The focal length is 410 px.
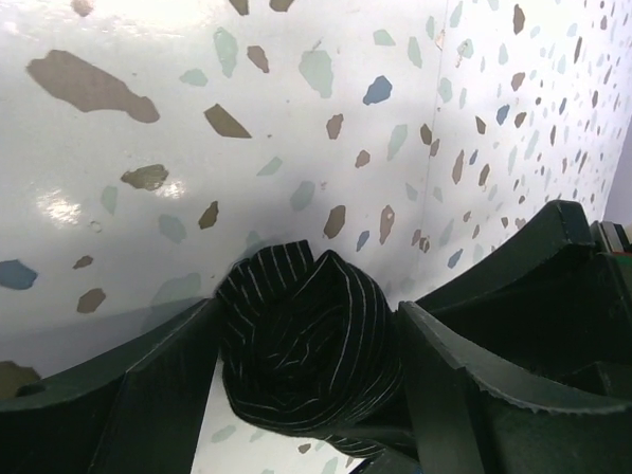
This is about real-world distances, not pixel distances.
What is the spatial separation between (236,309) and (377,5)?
0.437ft

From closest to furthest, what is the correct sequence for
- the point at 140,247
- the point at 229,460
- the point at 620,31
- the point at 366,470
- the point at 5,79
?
the point at 5,79, the point at 140,247, the point at 229,460, the point at 366,470, the point at 620,31

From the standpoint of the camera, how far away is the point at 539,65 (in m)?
0.292

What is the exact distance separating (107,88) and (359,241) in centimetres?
12.7

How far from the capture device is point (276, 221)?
16.3cm

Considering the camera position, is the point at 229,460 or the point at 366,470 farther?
the point at 366,470

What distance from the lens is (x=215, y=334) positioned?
144mm

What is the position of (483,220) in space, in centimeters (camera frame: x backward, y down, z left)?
(-29.9, -1.2, -12.3)

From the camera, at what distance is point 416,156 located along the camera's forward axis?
216 millimetres

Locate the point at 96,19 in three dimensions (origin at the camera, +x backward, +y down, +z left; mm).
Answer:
(-104, -54, 54)

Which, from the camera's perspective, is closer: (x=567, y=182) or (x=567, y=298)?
(x=567, y=298)

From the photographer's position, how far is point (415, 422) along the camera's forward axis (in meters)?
0.119

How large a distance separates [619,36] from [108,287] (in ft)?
1.699

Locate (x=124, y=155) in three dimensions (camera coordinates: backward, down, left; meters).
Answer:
(-0.117, -0.023, 0.054)

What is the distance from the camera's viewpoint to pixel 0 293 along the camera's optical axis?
10.6 cm

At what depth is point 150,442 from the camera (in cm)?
9.1

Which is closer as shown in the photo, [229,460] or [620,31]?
[229,460]

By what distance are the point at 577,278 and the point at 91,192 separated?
0.155 m

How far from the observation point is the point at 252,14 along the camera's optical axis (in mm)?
132

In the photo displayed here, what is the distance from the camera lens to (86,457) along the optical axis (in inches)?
2.65

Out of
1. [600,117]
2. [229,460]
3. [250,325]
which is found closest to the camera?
[250,325]

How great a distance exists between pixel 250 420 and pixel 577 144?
1.394 ft

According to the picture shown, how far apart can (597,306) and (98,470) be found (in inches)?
5.43
